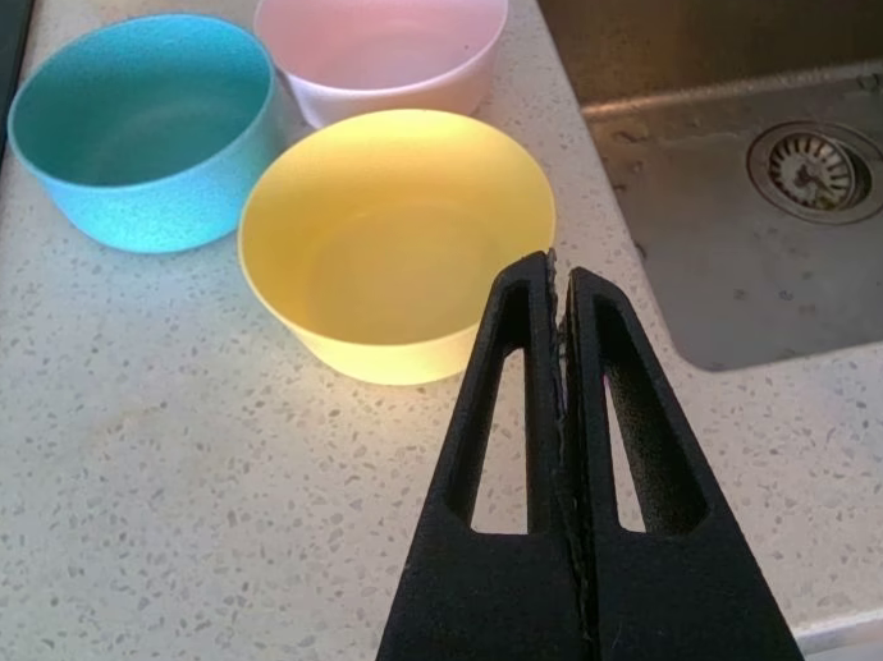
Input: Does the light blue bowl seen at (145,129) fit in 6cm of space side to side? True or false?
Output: False.
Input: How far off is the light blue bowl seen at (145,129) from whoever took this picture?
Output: About 40.8cm.
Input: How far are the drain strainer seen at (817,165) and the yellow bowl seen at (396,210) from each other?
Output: About 43.9cm.
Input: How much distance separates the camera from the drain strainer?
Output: About 66.7cm.
